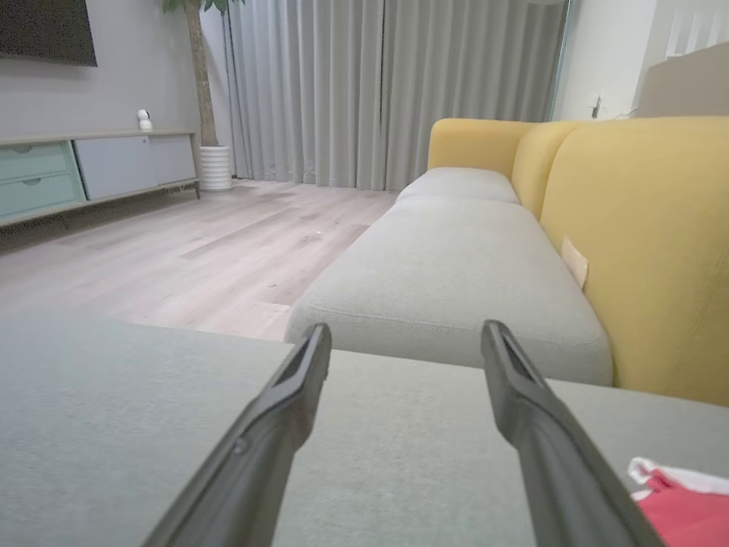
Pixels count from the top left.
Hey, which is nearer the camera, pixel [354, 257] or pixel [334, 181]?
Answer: Pixel [354, 257].
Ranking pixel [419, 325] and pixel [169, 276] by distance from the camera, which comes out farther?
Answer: Pixel [169, 276].
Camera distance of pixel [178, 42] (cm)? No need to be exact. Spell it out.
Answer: Three hundred twenty-three centimetres.
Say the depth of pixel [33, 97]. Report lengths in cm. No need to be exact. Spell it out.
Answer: Two hundred twenty-four centimetres.
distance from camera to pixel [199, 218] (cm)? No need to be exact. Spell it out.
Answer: Two hundred sixty centimetres.
